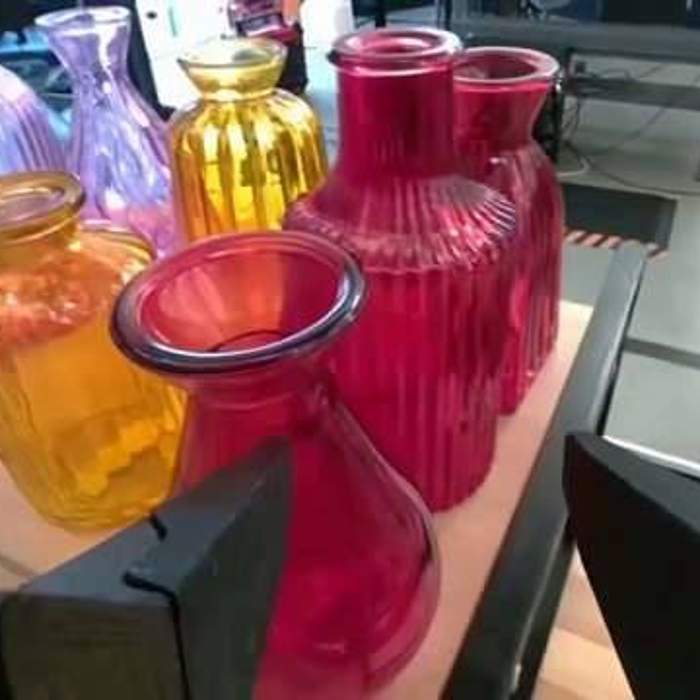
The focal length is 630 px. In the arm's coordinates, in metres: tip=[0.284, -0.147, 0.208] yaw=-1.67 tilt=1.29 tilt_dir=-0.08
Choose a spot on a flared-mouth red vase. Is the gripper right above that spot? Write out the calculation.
Flared-mouth red vase: pixel (356, 535)
Going straight down, the gripper lands at: (439, 599)
Error right in the picture: about -0.015 m
Error up in the picture: about 0.001 m
Picture right, in the arm's axes = (cos(yaw), sin(yaw)) = (cos(-1.67), sin(-1.67)) = (-0.099, -0.995)
Picture up, in the arm's axes = (-sin(yaw), cos(yaw)) = (0.995, -0.099)
Move = error right * picture right + error up * picture up = -0.015 * (-0.099, -0.995) + 0.001 * (0.995, -0.099) = (0.002, 0.015) m
New position = tip + move = (0.284, -0.147) + (0.002, 0.015) = (0.286, -0.132) m
Distance to move = sqrt(0.002^2 + 0.015^2) = 0.015 m
Lined up (within 0.02 m)? 0.015 < 0.02, so yes
